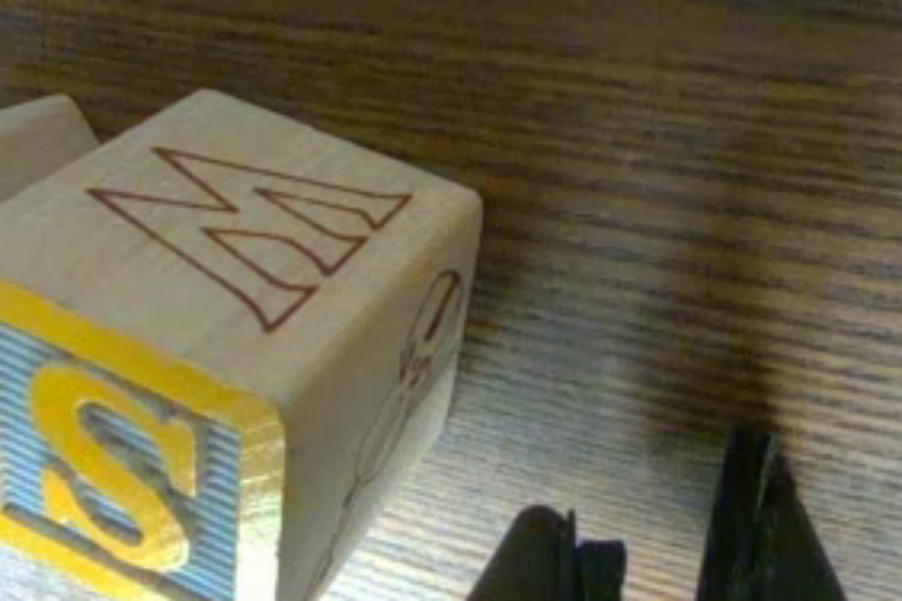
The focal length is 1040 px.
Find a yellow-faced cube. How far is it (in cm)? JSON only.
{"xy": [199, 305], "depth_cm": 7.2}
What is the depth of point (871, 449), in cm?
8.9
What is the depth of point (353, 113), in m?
0.091
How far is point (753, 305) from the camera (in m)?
0.086
